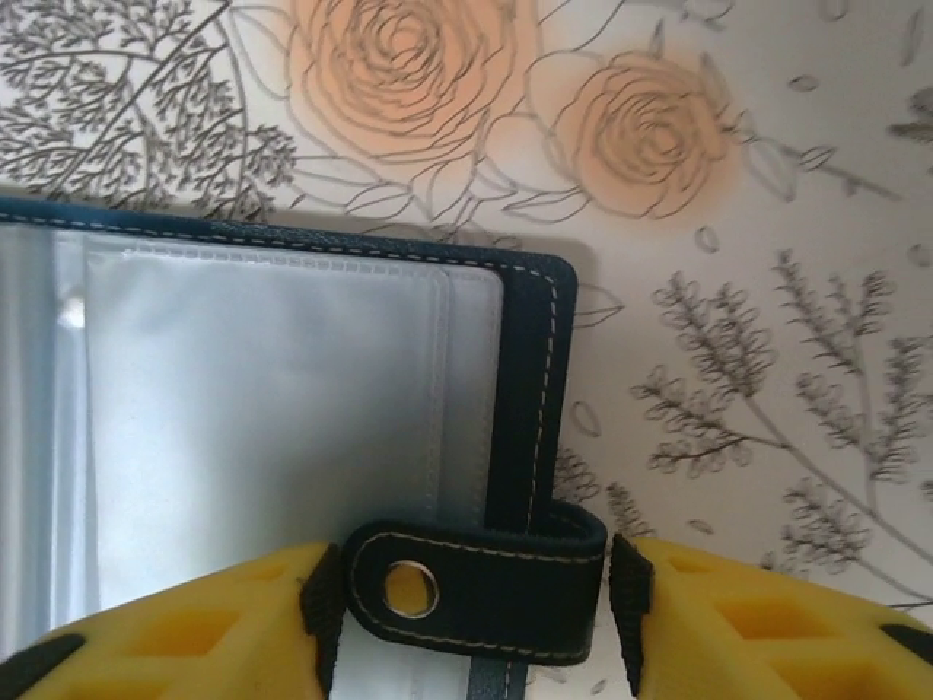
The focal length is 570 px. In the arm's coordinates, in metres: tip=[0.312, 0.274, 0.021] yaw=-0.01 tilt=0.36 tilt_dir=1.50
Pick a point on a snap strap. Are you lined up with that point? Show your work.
Snap strap: pixel (510, 597)
Where the gripper would land: (478, 566)
Error right in the picture ≈ 0.005 m
Error up in the picture ≈ -0.001 m
Picture right, in the arm's axes = (cos(yaw), sin(yaw)) = (cos(-0.01), sin(-0.01)) = (1.000, -0.010)
Picture up, in the arm's axes = (-sin(yaw), cos(yaw)) = (0.010, 1.000)
Move = error right * picture right + error up * picture up = 0.005 * (1.000, -0.010) + (-0.001) * (0.010, 1.000) = (0.005, -0.001) m
Goal = tip + move = (0.312, 0.274) + (0.005, -0.001) = (0.317, 0.273) m
Distance to move = sqrt(0.005^2 + (-0.001)^2) = 0.005 m
Lined up (within 0.02 m)? 0.005 < 0.02, so yes
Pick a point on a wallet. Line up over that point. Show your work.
Wallet: pixel (228, 394)
Where the gripper would land: (478, 566)
Error right in the picture ≈ -0.041 m
Error up in the picture ≈ 0.029 m
Picture right, in the arm's axes = (cos(yaw), sin(yaw)) = (cos(-0.01), sin(-0.01)) = (1.000, -0.010)
Picture up, in the arm's axes = (-sin(yaw), cos(yaw)) = (0.010, 1.000)
Move = error right * picture right + error up * picture up = -0.041 * (1.000, -0.010) + 0.029 * (0.010, 1.000) = (-0.041, 0.029) m
Goal = tip + move = (0.312, 0.274) + (-0.041, 0.029) = (0.271, 0.303) m
Distance to move = sqrt((-0.041)^2 + 0.029^2) = 0.050 m
Lined up before the move (within 0.02 m)? 0.050 >= 0.02, so no
